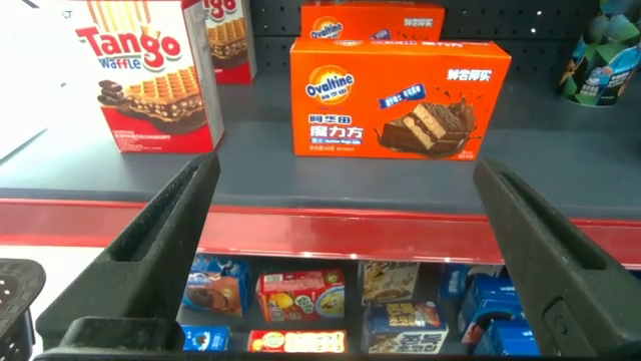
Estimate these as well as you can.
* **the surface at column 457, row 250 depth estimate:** 259 millimetres
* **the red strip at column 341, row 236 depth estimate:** 260 millimetres
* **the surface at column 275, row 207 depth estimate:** 264 millimetres
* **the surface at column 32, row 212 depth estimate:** 269 millimetres
